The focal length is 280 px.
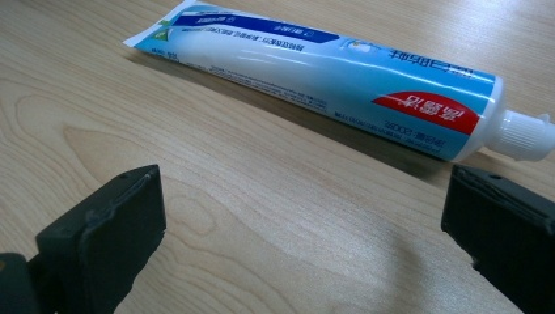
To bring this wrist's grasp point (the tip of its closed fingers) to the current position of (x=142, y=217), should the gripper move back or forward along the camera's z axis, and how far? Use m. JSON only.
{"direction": "back", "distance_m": 0.039}

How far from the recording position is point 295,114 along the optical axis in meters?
0.15

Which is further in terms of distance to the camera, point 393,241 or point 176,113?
point 176,113

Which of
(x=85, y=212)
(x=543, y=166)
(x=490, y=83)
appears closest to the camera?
(x=85, y=212)

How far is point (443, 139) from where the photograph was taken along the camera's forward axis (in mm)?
111

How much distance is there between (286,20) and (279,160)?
11.3 cm

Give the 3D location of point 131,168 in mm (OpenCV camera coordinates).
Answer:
(-69, 5, 134)

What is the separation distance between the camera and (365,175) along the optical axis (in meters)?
0.13

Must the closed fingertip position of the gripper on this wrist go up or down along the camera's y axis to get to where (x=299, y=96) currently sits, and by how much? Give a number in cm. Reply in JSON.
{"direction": "up", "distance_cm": 3.7}

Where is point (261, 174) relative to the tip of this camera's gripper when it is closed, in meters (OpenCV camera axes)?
(-0.016, 0.000, 0.018)

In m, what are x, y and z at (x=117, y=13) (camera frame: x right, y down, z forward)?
(-0.116, -0.105, 0.205)

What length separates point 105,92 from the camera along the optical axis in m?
0.16

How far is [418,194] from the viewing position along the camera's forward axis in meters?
0.12

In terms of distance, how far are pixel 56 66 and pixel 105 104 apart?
0.175ft

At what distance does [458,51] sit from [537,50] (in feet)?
0.15

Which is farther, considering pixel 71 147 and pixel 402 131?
pixel 71 147

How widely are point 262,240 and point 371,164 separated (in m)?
0.06

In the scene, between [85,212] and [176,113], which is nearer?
[85,212]

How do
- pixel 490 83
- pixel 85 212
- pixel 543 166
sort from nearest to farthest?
pixel 85 212 < pixel 490 83 < pixel 543 166

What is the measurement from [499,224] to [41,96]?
21.8 cm

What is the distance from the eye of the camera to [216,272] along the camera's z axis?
108 mm

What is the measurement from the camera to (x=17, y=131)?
14.8cm

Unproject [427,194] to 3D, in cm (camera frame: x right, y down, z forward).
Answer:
(6.5, 1.6, 12.2)

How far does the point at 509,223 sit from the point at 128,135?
154mm

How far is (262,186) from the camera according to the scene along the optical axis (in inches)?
5.01

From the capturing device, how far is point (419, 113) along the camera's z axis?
0.364ft

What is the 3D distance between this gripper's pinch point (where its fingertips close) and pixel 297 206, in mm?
16
